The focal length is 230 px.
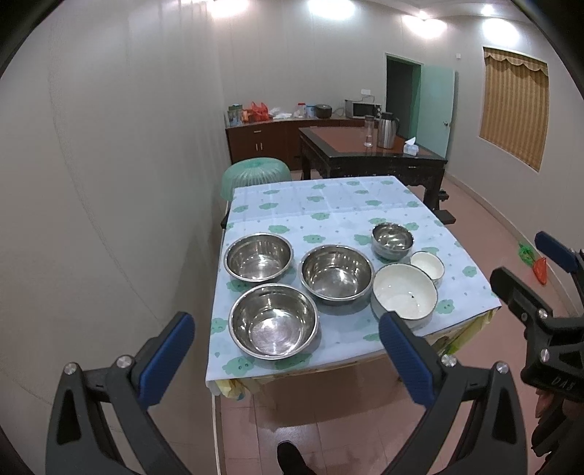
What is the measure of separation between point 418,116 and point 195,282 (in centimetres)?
441.7

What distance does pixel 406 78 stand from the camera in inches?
110.20

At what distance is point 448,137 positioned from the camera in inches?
101.95

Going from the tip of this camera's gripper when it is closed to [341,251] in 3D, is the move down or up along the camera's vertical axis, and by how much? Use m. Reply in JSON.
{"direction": "up", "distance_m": 0.032}

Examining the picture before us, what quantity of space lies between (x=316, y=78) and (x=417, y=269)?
10.959 ft

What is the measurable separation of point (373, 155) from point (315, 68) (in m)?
2.42

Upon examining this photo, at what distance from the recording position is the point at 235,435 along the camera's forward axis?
32.08 inches

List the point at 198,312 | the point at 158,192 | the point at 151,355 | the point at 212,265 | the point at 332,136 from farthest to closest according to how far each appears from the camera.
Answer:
the point at 332,136 > the point at 212,265 > the point at 198,312 > the point at 158,192 > the point at 151,355

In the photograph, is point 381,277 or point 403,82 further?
point 403,82

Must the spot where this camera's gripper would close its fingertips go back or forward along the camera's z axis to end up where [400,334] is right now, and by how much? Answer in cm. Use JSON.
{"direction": "back", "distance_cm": 4.2}

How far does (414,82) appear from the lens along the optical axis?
2.75 meters

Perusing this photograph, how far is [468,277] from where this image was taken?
1.650 ft

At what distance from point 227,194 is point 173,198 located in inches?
27.82

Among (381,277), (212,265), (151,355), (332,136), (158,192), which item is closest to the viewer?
(151,355)

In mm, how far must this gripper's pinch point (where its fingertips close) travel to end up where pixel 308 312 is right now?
338

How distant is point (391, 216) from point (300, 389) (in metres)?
0.95

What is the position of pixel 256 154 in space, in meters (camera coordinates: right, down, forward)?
(-0.409, -1.339, 2.908)

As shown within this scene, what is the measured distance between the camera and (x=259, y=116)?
2.73m

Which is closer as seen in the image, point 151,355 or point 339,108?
point 151,355

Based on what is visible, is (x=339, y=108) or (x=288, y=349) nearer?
(x=288, y=349)

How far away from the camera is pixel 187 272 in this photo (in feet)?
3.19

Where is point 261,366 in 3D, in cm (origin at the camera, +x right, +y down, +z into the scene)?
(-4.9, 22.8, 39.3)

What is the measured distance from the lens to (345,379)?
1032 millimetres

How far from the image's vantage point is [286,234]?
27.99 inches

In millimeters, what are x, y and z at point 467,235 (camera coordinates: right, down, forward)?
(1973, -162, 1837)

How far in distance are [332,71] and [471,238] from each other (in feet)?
9.74

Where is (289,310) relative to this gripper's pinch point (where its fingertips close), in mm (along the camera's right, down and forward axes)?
(8, 101, 359)
